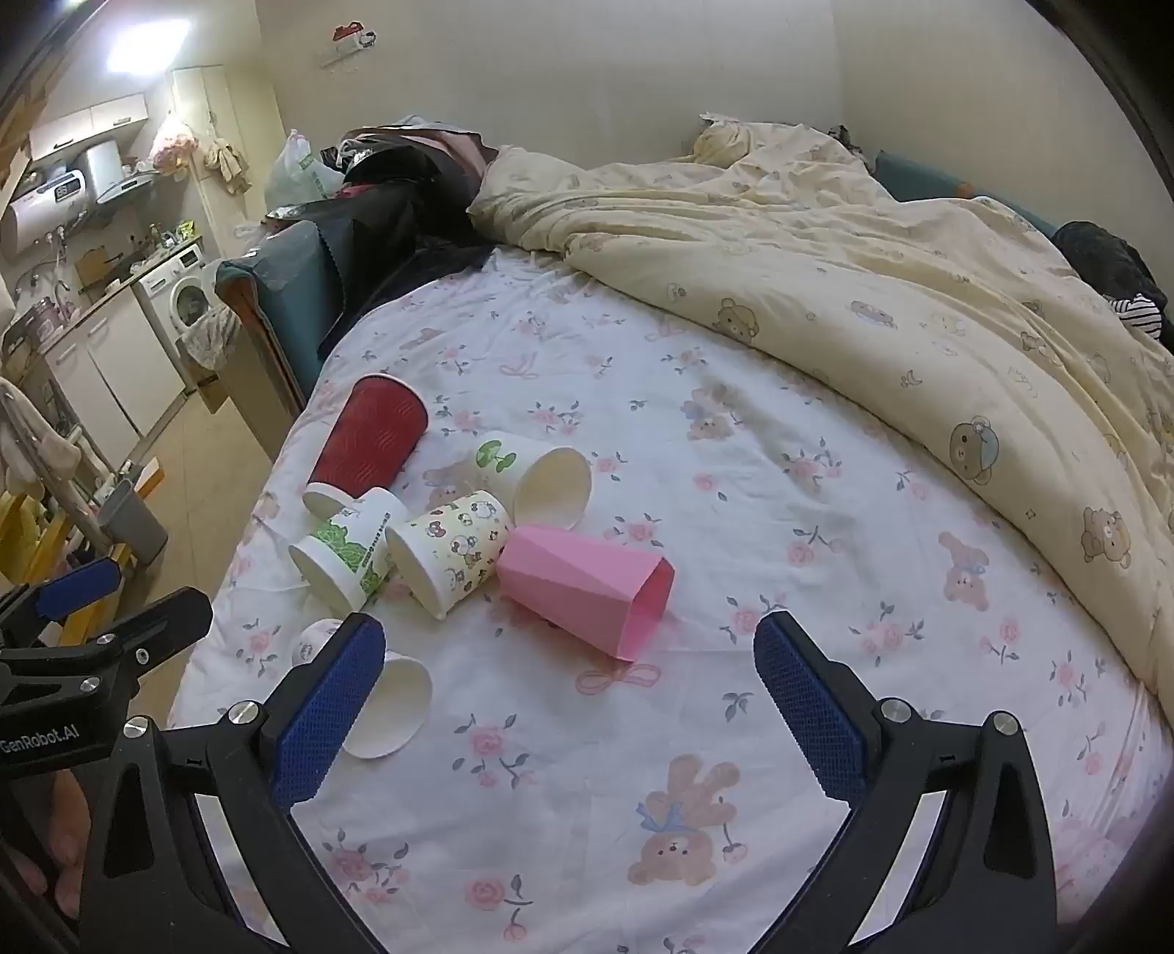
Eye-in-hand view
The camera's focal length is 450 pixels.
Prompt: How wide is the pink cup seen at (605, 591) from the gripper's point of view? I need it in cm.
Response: 5.7 centimeters

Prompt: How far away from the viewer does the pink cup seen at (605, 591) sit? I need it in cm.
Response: 23.4 centimeters

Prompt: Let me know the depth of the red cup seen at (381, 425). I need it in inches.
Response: 14.7 inches

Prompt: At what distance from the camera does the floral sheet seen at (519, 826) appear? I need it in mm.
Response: 196 millimeters

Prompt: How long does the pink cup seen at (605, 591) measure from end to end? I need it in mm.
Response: 108 millimeters

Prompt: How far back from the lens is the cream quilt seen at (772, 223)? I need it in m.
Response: 0.622 meters

